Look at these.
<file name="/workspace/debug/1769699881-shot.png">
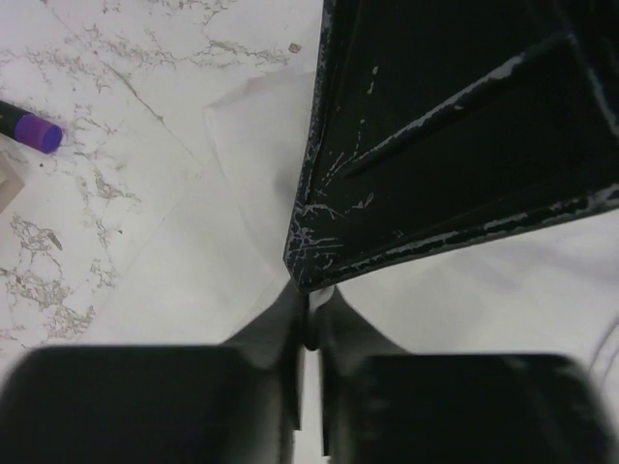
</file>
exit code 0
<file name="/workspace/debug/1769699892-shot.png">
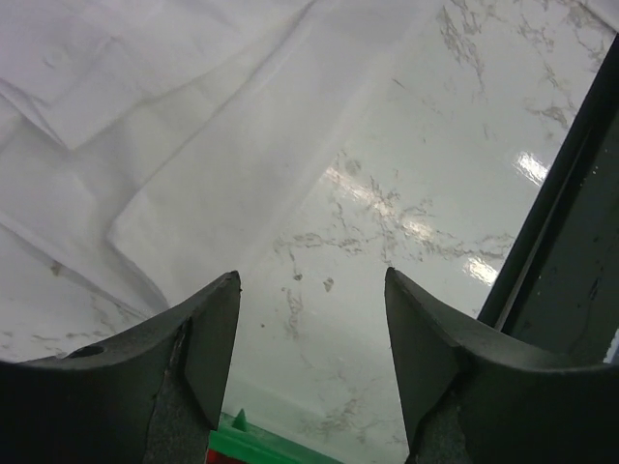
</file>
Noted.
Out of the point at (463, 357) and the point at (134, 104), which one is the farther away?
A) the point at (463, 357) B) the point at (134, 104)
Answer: B) the point at (134, 104)
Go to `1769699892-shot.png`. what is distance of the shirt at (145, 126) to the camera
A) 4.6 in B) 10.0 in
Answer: B) 10.0 in
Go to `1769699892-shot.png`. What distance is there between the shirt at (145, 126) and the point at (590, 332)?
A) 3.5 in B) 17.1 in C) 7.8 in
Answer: B) 17.1 in
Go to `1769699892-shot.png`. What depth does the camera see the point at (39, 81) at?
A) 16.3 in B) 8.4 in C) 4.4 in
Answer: B) 8.4 in
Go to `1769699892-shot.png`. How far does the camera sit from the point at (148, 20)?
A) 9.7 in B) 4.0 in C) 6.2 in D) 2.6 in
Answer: A) 9.7 in
